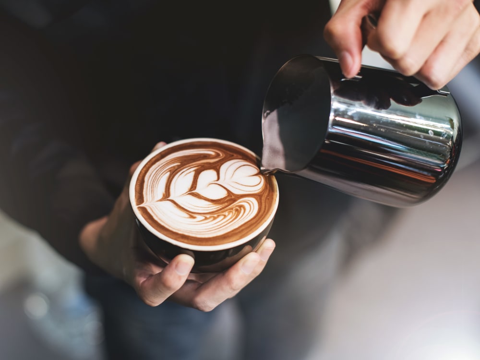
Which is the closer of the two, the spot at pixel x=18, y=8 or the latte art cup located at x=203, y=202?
latte art cup located at x=203, y=202
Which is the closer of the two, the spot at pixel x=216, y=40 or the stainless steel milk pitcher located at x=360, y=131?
stainless steel milk pitcher located at x=360, y=131
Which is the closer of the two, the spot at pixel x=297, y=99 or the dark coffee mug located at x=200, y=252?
dark coffee mug located at x=200, y=252
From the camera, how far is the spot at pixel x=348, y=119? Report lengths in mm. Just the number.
298
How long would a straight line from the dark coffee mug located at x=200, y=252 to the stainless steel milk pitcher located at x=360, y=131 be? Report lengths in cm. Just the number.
12.2
